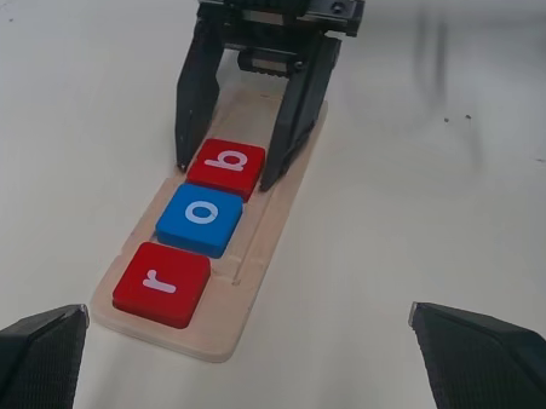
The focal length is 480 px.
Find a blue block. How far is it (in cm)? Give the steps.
Pixel: (200, 219)
Opposite edges: (165, 209), (233, 229)
Size in pixels = √((233 - 165)² + (229 - 209)²) = 71 px
Real size ≈ 3.1 cm
Distance = focal length · real size / size in pixels = 480 · 3.1 / 71 = 21.0 cm
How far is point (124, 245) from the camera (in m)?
0.207
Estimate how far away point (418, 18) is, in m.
0.319
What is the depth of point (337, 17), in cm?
20.3
